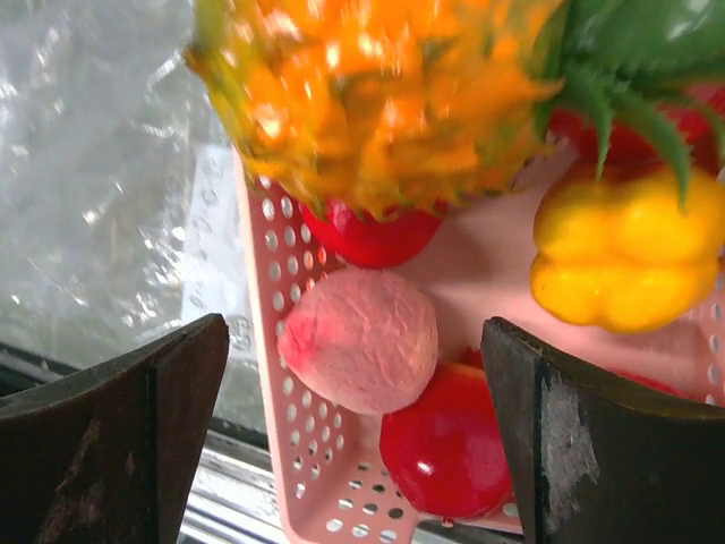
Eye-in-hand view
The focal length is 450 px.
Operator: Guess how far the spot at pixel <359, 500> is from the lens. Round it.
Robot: Around 25 cm.
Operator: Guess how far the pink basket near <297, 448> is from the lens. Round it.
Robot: Around 23 cm.
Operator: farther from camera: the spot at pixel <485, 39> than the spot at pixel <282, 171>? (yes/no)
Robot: No.
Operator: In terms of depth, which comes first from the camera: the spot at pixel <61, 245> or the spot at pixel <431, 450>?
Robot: The spot at pixel <431, 450>.
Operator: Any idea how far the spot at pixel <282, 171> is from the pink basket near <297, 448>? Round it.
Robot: Around 16 cm.
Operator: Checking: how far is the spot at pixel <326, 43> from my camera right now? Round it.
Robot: Around 10 cm.
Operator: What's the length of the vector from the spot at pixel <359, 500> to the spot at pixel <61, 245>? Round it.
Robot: Around 31 cm.
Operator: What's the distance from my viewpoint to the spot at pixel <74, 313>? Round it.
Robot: Around 37 cm.
